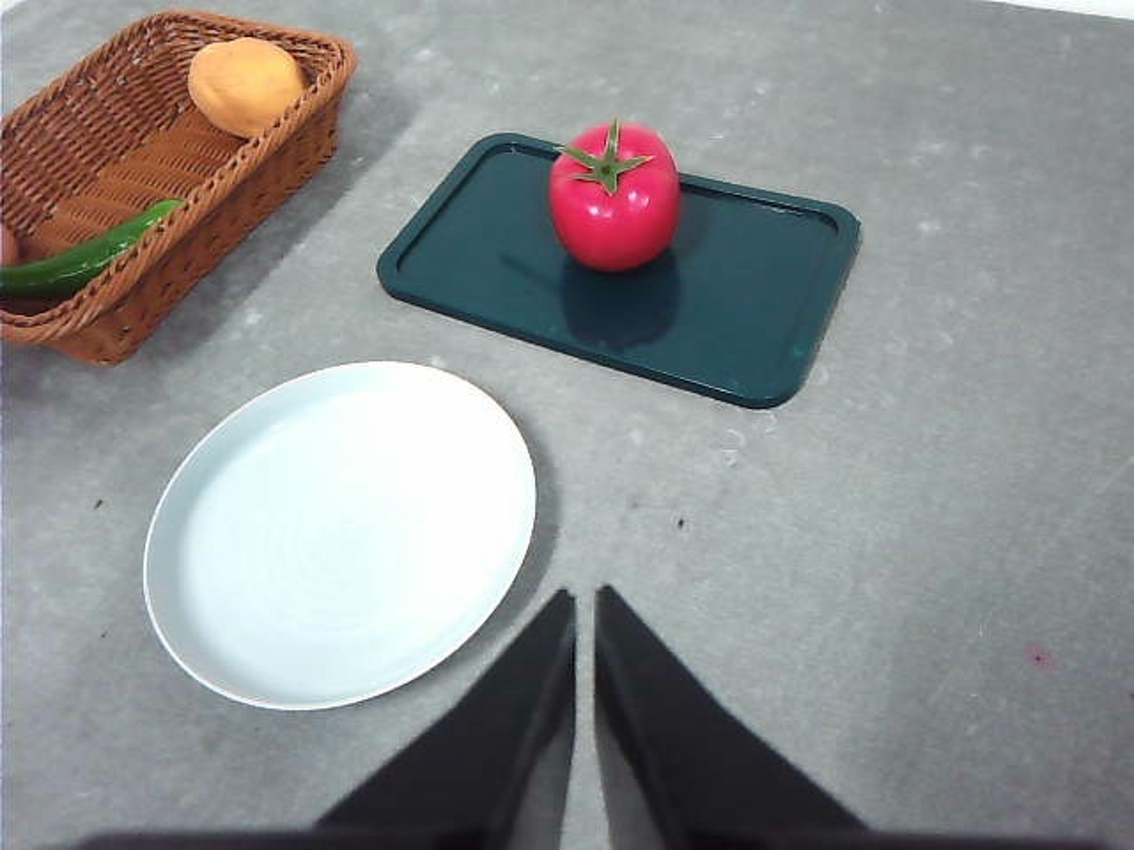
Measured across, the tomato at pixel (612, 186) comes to 7.3 cm.
